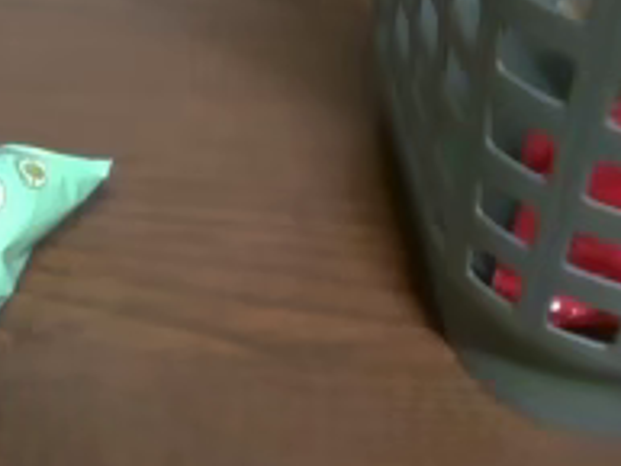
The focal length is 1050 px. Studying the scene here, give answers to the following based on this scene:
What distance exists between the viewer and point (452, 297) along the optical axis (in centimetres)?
33.1

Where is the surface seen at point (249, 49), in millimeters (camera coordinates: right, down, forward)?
(-29, -83, 474)

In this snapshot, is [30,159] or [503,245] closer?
[503,245]

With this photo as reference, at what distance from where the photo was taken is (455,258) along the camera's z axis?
310 mm

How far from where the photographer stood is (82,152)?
401mm

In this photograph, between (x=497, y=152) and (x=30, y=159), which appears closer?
(x=497, y=152)

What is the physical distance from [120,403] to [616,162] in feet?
0.502

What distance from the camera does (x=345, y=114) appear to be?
444mm

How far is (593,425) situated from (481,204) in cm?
8.3

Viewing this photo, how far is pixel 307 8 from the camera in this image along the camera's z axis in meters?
0.509

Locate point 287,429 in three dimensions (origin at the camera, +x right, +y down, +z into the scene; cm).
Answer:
(-0.8, 5.6, 31.5)

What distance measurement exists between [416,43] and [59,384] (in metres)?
0.156

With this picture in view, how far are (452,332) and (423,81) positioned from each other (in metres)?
0.078

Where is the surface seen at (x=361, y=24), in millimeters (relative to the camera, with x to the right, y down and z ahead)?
(23, -99, 504)

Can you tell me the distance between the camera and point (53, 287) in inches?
13.54

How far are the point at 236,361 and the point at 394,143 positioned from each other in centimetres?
13.0

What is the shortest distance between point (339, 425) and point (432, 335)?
51 mm

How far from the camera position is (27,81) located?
17.09 inches

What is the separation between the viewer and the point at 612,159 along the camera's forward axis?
247mm

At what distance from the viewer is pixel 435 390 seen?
0.336 meters
